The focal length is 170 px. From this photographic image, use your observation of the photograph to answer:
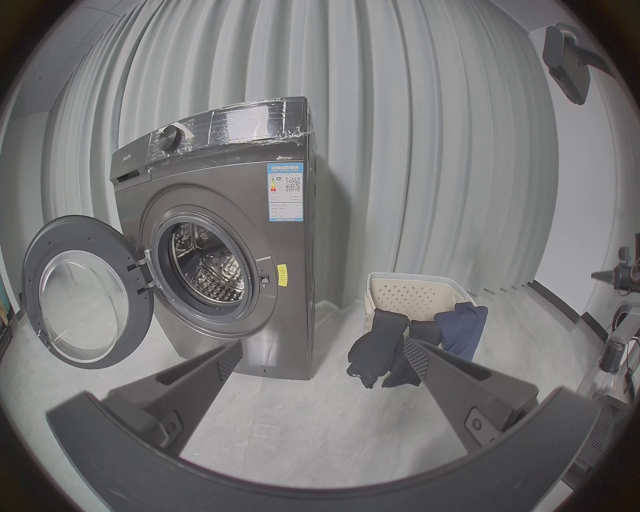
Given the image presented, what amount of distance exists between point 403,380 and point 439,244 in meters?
0.757

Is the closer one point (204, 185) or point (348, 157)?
point (204, 185)

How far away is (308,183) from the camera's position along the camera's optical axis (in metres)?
0.307

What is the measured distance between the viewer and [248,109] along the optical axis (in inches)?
9.59

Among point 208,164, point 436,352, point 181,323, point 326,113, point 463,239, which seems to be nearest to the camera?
point 436,352

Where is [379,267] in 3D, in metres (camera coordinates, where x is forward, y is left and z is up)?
(0.911, -0.326, -0.067)

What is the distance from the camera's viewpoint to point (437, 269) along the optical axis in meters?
0.920

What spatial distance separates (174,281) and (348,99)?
3.190 ft

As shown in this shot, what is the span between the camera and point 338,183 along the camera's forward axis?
76.0 centimetres

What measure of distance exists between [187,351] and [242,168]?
720 mm

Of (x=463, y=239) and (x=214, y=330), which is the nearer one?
(x=214, y=330)

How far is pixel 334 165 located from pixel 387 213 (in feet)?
1.123

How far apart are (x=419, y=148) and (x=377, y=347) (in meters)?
0.890

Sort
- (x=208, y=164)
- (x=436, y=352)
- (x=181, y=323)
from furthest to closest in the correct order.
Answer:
1. (x=181, y=323)
2. (x=208, y=164)
3. (x=436, y=352)

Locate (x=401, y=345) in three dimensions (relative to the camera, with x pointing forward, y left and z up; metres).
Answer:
(0.439, -0.238, -0.260)

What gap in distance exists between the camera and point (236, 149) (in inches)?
10.59

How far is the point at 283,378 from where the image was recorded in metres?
0.553

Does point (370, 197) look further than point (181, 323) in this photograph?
Yes

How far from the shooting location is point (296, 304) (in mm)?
406

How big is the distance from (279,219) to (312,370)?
2.003ft

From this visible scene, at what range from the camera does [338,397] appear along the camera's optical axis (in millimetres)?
511

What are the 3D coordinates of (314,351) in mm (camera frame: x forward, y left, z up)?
(704, 22, -426)

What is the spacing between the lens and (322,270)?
930mm
